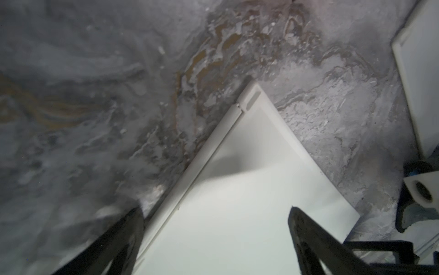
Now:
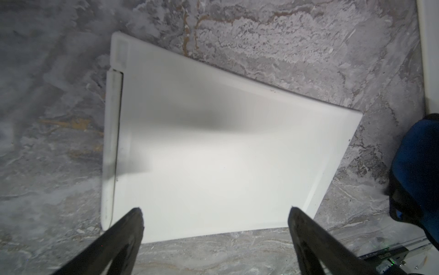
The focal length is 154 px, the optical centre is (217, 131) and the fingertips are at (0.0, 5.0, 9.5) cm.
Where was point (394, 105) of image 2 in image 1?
[388, 145]
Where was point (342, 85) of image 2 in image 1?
[340, 146]
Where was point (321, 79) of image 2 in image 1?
[320, 149]
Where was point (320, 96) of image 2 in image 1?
[321, 162]
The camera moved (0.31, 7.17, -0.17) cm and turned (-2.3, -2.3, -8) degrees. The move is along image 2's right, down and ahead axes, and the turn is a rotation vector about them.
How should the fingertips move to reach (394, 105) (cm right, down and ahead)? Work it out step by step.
Same point in image 1: (388, 145)
Lens distortion: small
With the camera's turn undone = (388, 145) rotated by (2.3, 2.3, 8) degrees = (398, 164)
Shift in y = 164 − 105 = 59 px
Pixels from centre = 164 − 131 = 33 px
Depth = (focal length × move down − pixels from centre × move ahead) / shift = (154 × 7.17 − 33 × (-0.17)) / 59 = (1104.18 − (-5.61)) / 59 = 1109.79 / 59 = 18.8 cm
Right of the camera ≈ 21.7 cm
Down from the camera ≈ -2.9 cm
Offset = (right, down, depth) − fingertips = (21.7, -2.9, 18.8) − (0.0, 5.0, 9.5) = (21.7, -7.9, 9.3) cm
If I closed now, would that point be between the fingertips? no
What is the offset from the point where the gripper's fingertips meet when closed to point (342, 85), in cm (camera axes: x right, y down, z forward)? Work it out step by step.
Same point in image 1: (340, 146)
Lens distortion: small
With the camera's turn undone = (340, 146) rotated by (2.3, 2.3, 8) degrees = (347, 158)
Shift in y = 158 − 85 = 73 px
Pixels from centre = 158 − 131 = 27 px
Depth = (focal length × move down − pixels from centre × move ahead) / shift = (154 × 7.17 − 27 × (-0.17)) / 73 = (1104.18 − (-4.59)) / 73 = 1108.77 / 73 = 15.2 cm
Right of the camera ≈ 12.4 cm
Down from the camera ≈ -4.3 cm
Offset = (right, down, depth) − fingertips = (12.4, -4.3, 15.2) − (0.0, 5.0, 9.5) = (12.4, -9.3, 5.7) cm
If I closed now, would that point be between the fingertips? no
